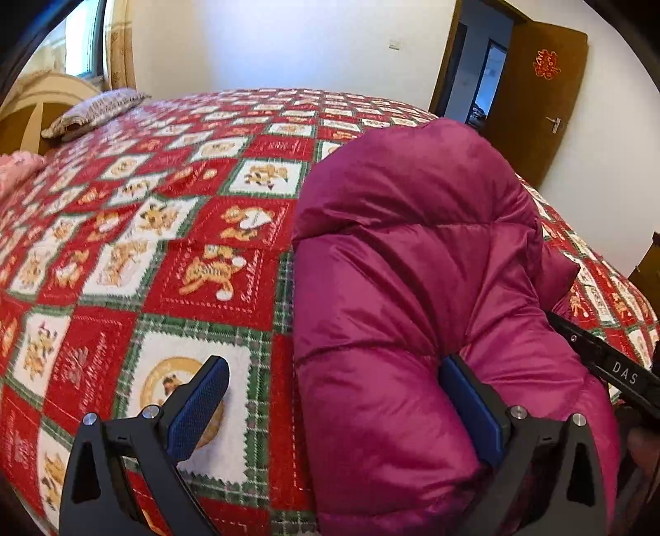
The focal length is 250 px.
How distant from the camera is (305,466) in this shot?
10.0 cm

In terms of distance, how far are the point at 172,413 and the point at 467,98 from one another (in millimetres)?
4654

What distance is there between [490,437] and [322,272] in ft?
0.307

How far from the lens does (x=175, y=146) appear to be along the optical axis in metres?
0.342

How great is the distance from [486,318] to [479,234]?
1.70 inches

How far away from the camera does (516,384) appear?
0.084m

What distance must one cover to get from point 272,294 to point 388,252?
0.284 feet

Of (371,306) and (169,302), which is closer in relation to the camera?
(371,306)

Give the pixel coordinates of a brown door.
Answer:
[532,95]

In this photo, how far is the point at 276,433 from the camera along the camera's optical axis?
10.9 centimetres

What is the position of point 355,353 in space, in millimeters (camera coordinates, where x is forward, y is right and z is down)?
(90, 8, 25)

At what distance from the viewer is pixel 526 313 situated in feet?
0.352

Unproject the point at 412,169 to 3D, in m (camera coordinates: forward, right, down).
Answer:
(0.110, 0.039, -0.055)

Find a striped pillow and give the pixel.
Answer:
(95, 111)

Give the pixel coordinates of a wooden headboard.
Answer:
[37,103]

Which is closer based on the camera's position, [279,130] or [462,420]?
[462,420]

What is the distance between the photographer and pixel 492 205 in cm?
11.7

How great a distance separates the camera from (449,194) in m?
0.110

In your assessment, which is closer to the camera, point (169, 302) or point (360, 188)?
point (360, 188)

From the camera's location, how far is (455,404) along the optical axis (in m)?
0.081
